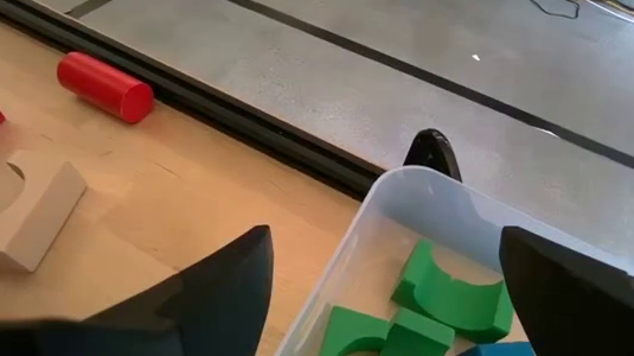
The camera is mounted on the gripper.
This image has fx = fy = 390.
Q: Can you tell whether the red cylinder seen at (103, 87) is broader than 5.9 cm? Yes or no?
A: No
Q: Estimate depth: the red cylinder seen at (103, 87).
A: 11 in
